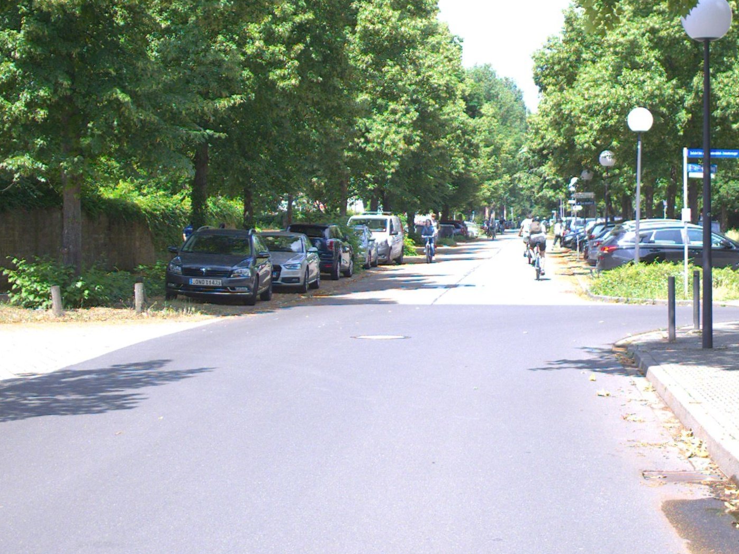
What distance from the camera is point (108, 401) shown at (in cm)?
1599

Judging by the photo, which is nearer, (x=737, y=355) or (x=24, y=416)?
(x=24, y=416)

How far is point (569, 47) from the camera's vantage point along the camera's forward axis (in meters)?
50.9

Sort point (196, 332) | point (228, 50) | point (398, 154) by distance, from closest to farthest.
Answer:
1. point (196, 332)
2. point (228, 50)
3. point (398, 154)

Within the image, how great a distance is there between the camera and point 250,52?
1476 inches

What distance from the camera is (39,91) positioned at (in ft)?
96.4

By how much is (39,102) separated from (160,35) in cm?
477

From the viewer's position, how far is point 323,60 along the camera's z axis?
1597 inches

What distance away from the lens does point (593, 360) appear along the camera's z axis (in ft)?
65.2

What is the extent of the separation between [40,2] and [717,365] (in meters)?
14.8

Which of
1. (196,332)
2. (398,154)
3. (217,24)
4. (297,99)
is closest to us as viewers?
(196,332)

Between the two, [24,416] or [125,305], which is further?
[125,305]

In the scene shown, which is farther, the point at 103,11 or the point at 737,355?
the point at 103,11

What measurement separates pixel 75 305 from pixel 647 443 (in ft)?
56.8

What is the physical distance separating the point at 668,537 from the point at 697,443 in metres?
3.76

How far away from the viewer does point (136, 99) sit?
29.5 m

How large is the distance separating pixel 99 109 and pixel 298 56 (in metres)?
8.72

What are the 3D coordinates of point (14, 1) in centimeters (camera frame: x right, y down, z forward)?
(-609, -469, 3118)

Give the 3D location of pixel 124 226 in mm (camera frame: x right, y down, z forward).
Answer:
(-6700, -1385, 49646)

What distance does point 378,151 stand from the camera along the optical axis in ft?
229

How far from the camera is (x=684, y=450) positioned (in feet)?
41.3

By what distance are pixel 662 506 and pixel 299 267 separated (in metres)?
32.5

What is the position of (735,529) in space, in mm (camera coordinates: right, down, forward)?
(1902, 1307, 9412)
